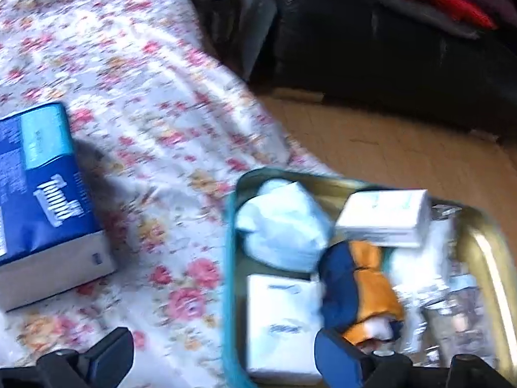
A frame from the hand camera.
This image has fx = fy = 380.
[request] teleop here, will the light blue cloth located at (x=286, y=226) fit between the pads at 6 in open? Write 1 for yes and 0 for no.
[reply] 1
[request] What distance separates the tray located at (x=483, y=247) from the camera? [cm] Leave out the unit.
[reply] 36.1
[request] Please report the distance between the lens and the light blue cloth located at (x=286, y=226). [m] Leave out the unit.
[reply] 0.290
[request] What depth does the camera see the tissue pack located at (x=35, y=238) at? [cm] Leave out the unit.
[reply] 22.0
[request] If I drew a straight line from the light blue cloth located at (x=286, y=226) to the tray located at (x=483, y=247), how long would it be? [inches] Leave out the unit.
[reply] 10.2
